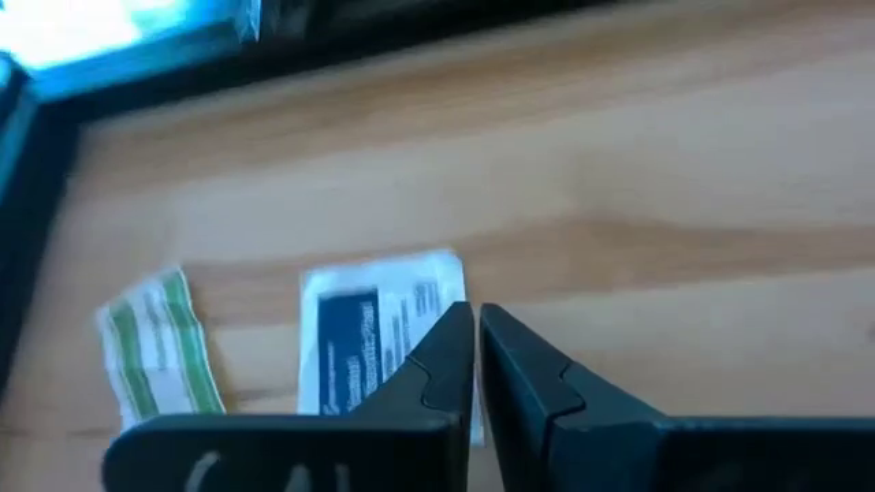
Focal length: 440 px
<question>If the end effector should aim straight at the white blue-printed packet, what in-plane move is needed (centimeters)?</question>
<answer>Shift 2.8 centimeters to the left and 0.1 centimeters up.</answer>
